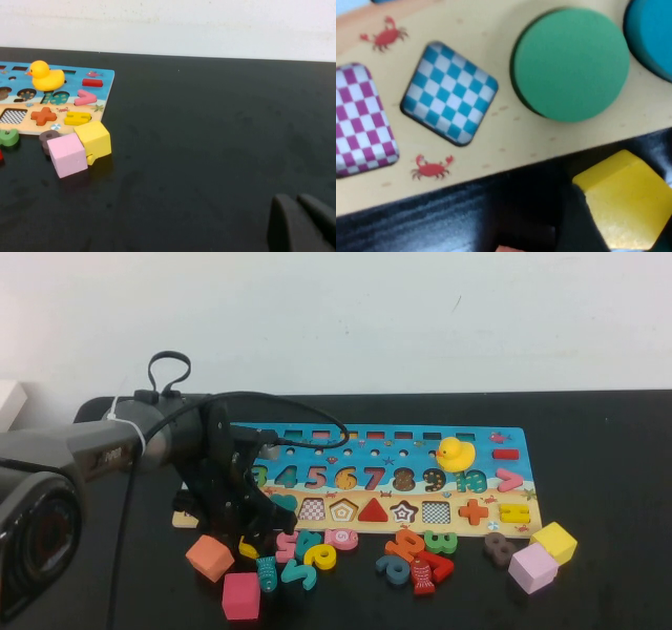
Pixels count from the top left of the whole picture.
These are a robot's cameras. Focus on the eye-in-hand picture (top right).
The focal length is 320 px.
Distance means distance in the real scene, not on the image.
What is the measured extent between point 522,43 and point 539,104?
20mm

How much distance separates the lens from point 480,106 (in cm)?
11.1

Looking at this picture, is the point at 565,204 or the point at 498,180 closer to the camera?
the point at 565,204

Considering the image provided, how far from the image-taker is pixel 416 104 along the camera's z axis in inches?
4.29

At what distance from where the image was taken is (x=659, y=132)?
120 mm

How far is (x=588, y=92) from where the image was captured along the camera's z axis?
106 mm

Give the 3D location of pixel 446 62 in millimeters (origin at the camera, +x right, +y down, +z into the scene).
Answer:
(-20, -22, 107)

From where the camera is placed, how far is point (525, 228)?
0.12m

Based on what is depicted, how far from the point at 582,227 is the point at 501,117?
4.6 cm

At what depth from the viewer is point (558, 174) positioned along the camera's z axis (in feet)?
0.39

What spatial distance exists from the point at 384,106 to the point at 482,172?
40 millimetres

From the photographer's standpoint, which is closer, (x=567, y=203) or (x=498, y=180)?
(x=567, y=203)

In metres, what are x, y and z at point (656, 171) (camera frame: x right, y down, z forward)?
(0.057, 0.016, 0.122)

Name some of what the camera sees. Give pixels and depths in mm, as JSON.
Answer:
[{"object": "board", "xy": [509, 142], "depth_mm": 115}]

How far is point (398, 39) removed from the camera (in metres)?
0.10

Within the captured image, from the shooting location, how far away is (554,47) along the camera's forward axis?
10.2 cm

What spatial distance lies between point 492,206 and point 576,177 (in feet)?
0.11
